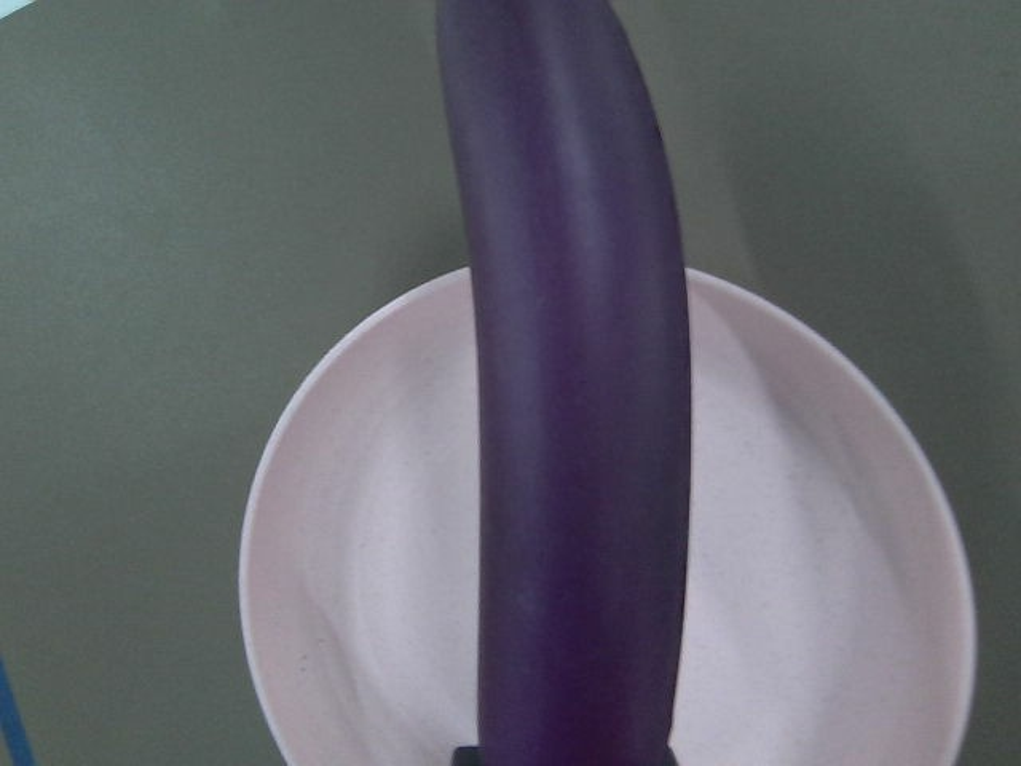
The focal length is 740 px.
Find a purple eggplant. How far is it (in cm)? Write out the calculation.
Position in the image: (579, 294)
Edges: (479, 387), (690, 374)
Span in the image = sqrt((690 - 479)^2 + (387 - 374)^2) = 211 px
Physical span: about 2.9 cm
Depth = focal length * physical span / span in the image = 740 * 2.9 / 211 = 10.2 cm
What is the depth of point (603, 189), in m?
0.097
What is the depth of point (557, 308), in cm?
9.6
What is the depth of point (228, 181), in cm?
24.9
